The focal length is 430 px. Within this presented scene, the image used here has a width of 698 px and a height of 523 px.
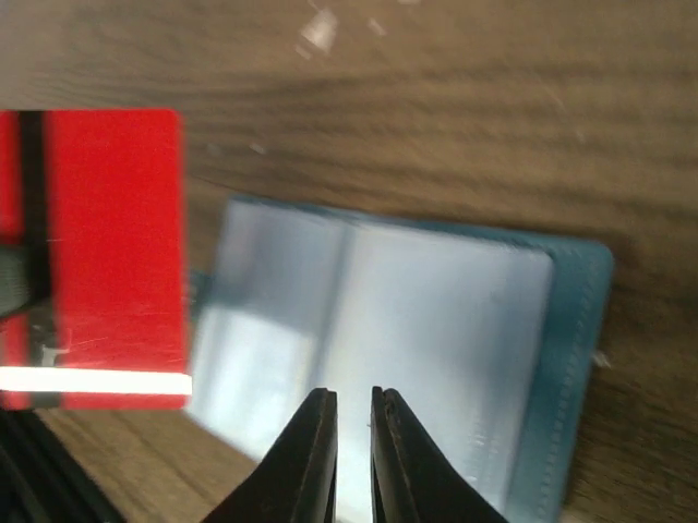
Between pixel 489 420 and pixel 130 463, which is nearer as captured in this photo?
pixel 489 420

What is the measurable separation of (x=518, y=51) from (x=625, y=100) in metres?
0.04

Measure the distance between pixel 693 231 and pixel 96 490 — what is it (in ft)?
0.97

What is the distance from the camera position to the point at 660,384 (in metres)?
0.11

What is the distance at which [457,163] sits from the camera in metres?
0.14

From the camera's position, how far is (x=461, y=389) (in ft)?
0.40

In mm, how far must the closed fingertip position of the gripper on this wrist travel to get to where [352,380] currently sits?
45

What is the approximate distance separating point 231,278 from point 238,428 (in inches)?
2.40

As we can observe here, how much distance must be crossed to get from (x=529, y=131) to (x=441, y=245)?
0.05 metres

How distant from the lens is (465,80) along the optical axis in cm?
14.7

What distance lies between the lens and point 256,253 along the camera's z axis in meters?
0.17

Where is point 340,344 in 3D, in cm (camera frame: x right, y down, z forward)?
(-0.2, 2.8, 14.5)

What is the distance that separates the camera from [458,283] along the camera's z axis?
125mm

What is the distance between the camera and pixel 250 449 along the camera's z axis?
0.17 meters

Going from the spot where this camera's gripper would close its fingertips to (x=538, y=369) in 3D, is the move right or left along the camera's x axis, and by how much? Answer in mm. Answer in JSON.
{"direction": "right", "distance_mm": 49}

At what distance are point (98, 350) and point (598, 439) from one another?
14.0 cm

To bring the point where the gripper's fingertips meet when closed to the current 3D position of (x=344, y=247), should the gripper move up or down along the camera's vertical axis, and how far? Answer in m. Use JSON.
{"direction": "up", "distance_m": 0.039}

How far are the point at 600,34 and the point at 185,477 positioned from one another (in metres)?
0.24

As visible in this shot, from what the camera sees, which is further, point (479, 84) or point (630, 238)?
point (479, 84)

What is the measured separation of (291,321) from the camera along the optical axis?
161mm

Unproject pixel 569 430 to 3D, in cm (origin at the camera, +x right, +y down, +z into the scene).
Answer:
(5.7, 4.4, 10.8)

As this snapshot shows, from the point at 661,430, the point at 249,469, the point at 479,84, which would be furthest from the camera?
the point at 249,469

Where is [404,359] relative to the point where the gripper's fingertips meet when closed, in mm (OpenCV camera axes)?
(16, -4, 36)

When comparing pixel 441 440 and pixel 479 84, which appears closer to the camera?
pixel 441 440

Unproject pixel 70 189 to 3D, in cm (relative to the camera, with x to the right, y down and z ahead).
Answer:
(-7.8, -2.0, 11.8)

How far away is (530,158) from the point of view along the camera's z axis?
5.15 inches

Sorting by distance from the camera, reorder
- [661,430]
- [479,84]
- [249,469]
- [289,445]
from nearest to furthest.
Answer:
[289,445]
[661,430]
[479,84]
[249,469]
